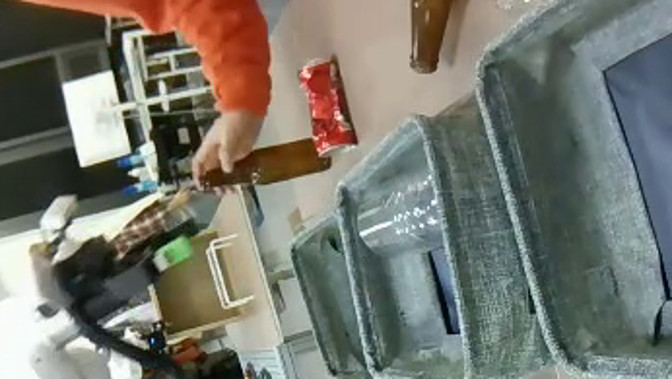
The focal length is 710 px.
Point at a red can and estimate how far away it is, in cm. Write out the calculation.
Position in the image: (319, 76)
Edge pixels: (314, 60), (338, 150)
Size in pixels = sqrt((338 - 314)^2 + (150 - 60)^2) = 93 px
Actual size: about 12.5 cm
Distance = focal length * actual size / size in pixels = 710 * 12.5 / 93 = 95.4 cm
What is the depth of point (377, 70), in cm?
79.8
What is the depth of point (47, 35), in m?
5.434
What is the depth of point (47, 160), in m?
5.554
